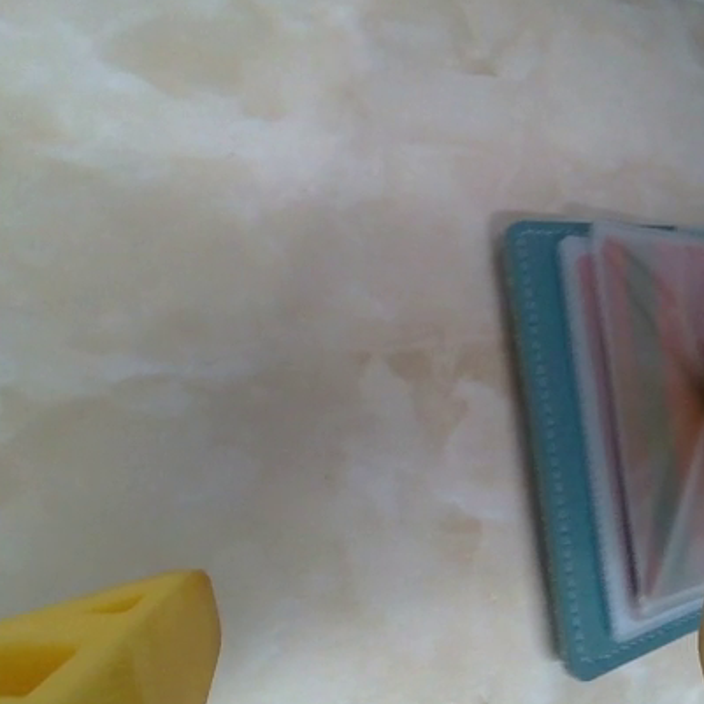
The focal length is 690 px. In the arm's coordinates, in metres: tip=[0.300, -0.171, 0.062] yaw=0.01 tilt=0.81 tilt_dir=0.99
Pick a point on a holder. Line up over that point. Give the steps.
Holder: pixel (539, 457)
Going straight down, the gripper lands at: (332, 570)
Offset right in the picture ~ 0.044 m
Offset up in the picture ~ 0.024 m
Picture right, in the arm's axes = (cos(yaw), sin(yaw)) = (cos(0.01), sin(0.01)) = (1.000, 0.010)
Picture up, in the arm's axes = (-sin(yaw), cos(yaw)) = (-0.010, 1.000)
Move = offset right * picture right + offset up * picture up = 0.044 * (1.000, 0.010) + 0.024 * (-0.010, 1.000) = (0.044, 0.024) m
Goal = tip + move = (0.300, -0.171) + (0.044, 0.024) = (0.344, -0.147) m
Length of the move = sqrt(0.044**2 + 0.024**2) = 0.050 m
Lined up before moving (within 0.02 m)? 0.050 >= 0.02, so no
